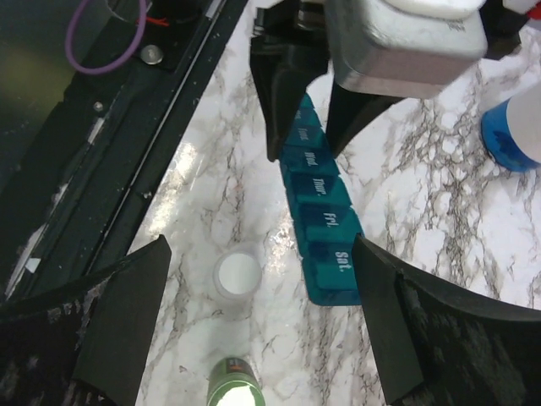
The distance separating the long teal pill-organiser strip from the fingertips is 0.065 m.
